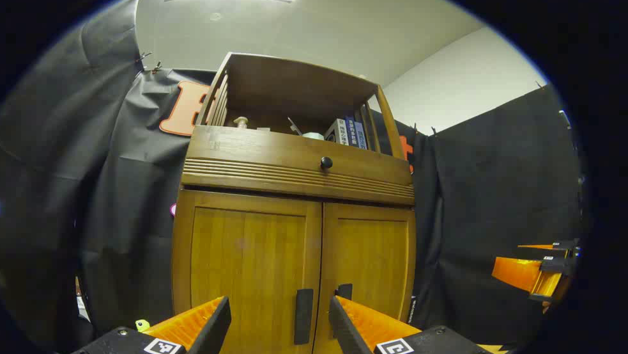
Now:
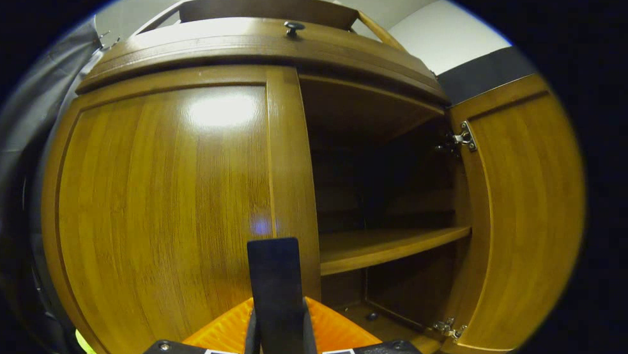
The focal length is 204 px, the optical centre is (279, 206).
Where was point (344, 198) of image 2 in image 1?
hidden
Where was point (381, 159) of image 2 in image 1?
hidden
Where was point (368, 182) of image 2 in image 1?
hidden
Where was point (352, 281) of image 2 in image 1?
hidden
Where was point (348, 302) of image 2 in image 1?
hidden
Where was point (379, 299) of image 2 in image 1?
hidden
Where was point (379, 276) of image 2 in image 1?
hidden
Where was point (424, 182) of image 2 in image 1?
hidden
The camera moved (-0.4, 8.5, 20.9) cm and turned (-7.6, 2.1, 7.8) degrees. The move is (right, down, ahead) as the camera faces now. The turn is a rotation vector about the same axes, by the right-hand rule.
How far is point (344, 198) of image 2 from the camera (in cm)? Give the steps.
Match in image 1: hidden, so can't triangulate
Estimated depth ≈ 50.8 cm
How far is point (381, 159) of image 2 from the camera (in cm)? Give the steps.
Match in image 1: hidden, so can't triangulate
Estimated depth ≈ 41.6 cm
